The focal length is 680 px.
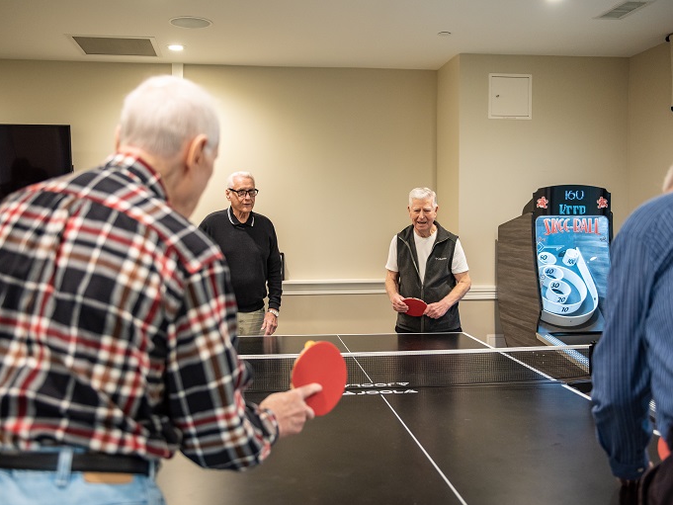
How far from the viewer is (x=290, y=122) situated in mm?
6357

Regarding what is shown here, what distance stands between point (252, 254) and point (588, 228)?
2770 mm

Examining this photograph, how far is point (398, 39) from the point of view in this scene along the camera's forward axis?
5.43 metres

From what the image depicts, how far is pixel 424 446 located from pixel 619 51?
16.9ft

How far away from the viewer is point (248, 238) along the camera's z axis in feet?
14.3

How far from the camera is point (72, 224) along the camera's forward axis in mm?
1042

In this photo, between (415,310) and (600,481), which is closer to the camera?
(600,481)

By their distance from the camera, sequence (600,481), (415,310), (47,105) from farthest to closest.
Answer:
(47,105) > (415,310) > (600,481)

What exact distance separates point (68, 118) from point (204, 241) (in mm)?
5674

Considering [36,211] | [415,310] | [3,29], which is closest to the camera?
[36,211]

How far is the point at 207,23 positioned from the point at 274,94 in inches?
55.6

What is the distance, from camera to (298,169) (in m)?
6.39

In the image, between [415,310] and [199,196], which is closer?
[199,196]

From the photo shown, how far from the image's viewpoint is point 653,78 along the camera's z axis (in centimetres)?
581

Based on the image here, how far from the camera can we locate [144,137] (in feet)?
3.68

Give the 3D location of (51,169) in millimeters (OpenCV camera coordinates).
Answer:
(-2564, -748, 6106)

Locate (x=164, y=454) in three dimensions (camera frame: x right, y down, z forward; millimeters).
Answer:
(-273, 320, 1072)

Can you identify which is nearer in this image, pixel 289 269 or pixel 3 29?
pixel 3 29

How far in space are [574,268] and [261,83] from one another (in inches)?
128

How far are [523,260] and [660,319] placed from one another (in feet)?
14.1

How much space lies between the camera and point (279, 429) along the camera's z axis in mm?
1270

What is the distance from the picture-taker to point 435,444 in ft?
6.53

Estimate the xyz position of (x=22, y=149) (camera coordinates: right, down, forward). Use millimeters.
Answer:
(-2800, -916, 6042)
